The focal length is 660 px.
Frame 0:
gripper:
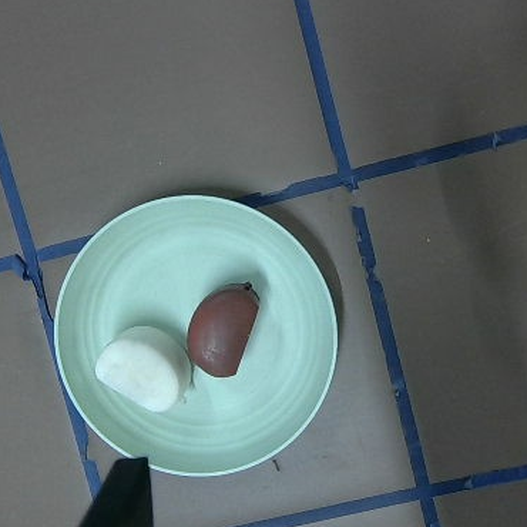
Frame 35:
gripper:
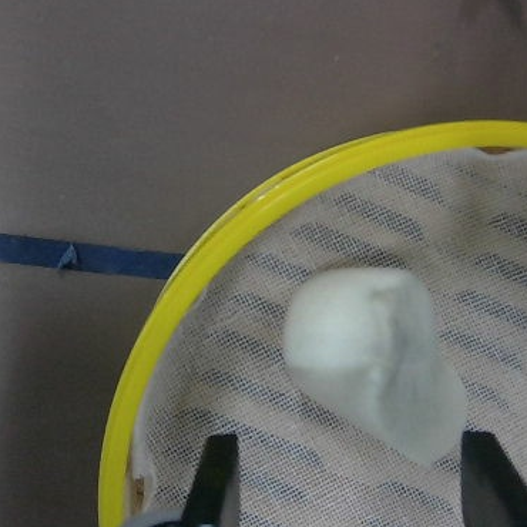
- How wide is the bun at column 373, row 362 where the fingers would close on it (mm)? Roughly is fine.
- Around 47 mm, I'd say.
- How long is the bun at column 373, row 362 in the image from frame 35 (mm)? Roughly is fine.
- That's around 67 mm.
